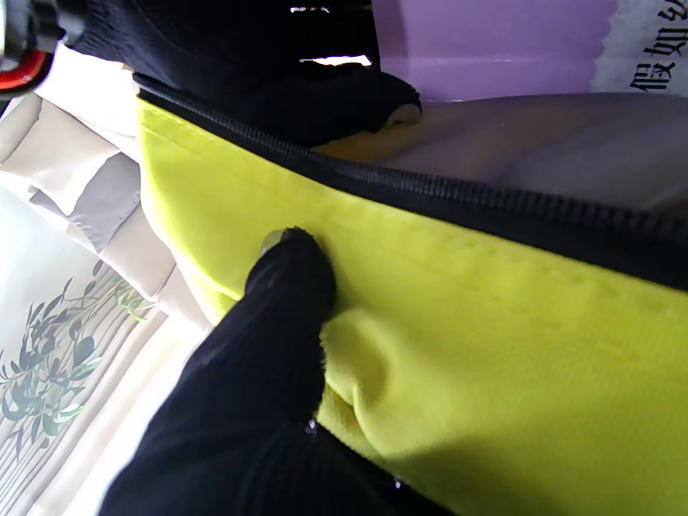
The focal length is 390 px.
What distance is the school bag located at <528, 345> from the camera at? Reply in plain English.

The camera is 7.7 cm from the school bag located at <528, 345>.

Which would the camera see as farther away: the spot at pixel <89, 188> or the spot at pixel <469, 393>? Reply in plain English.

The more distant is the spot at pixel <89, 188>.

